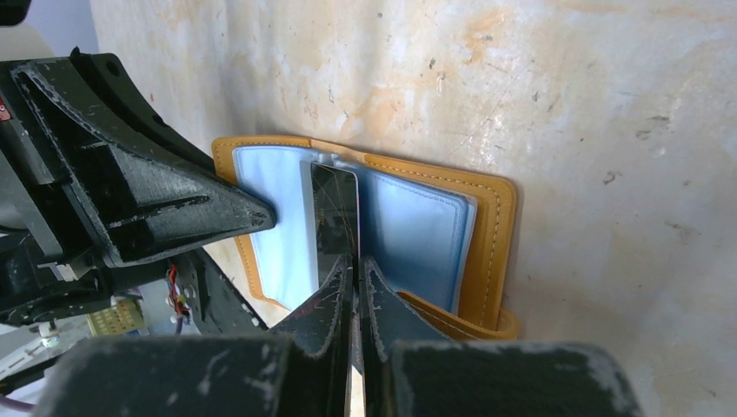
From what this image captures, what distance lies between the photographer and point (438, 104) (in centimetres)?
11.9

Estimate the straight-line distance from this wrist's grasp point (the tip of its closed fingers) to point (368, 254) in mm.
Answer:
6

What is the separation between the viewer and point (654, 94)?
7.8 cm

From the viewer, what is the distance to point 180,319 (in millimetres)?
462

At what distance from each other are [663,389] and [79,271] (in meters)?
0.23

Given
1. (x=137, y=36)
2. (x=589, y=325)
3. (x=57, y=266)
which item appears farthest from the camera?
(x=137, y=36)

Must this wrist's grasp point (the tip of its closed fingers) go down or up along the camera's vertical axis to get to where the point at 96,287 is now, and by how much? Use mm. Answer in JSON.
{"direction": "down", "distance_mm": 53}

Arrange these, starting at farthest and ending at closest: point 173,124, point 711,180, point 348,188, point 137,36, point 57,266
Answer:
1. point 137,36
2. point 173,124
3. point 57,266
4. point 348,188
5. point 711,180

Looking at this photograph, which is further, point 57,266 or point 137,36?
point 137,36

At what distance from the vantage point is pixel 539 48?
0.303ft

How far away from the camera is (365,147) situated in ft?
0.49

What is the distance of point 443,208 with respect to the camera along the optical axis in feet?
0.39

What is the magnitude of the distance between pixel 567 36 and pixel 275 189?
143mm

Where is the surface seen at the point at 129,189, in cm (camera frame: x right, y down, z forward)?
(-12.0, -1.1, 18.6)

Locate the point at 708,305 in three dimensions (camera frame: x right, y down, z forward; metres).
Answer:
(0.072, 0.020, 0.079)

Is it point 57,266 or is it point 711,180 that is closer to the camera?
point 711,180

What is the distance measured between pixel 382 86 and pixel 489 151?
0.05 metres

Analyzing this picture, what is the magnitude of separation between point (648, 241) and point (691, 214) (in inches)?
0.40

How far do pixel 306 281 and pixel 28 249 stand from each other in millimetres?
294

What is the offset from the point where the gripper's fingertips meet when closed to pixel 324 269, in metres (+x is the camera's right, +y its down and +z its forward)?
(-0.017, 0.007, 0.028)

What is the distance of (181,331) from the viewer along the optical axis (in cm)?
48.1

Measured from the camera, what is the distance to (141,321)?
770 mm

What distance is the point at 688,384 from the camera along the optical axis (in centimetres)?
8.5

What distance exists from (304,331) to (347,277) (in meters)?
0.04

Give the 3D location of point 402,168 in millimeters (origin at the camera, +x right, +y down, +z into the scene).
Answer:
(12, -15, 134)

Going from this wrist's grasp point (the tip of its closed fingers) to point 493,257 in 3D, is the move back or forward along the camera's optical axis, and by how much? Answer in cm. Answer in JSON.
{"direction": "back", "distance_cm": 3.5}

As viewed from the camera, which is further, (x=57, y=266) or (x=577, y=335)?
(x=57, y=266)
